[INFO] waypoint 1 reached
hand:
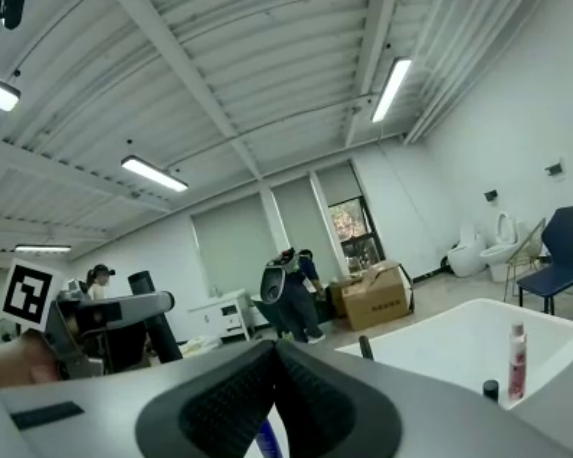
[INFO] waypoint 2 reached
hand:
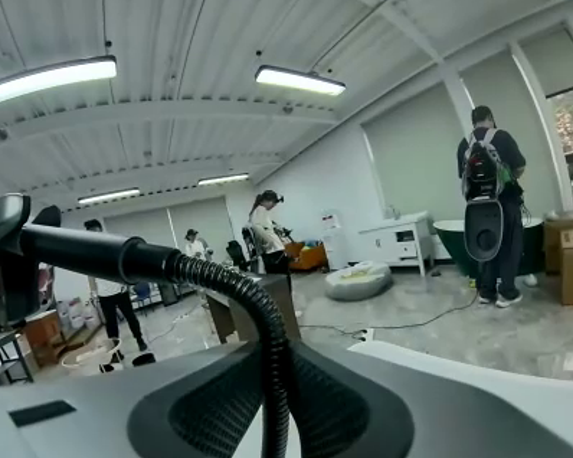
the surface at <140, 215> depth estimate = 4.10 m.
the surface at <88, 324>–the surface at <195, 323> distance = 2.74 m.
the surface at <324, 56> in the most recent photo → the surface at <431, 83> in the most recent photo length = 1.59 m.
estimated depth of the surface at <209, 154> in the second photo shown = 3.85 m.
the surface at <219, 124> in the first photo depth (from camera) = 2.14 m.
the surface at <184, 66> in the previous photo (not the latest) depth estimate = 1.38 m.
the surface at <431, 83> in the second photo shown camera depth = 2.30 m.
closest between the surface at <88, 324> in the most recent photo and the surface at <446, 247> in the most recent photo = The surface at <446, 247> in the most recent photo.
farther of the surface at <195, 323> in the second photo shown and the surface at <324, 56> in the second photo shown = The surface at <195, 323> in the second photo shown.
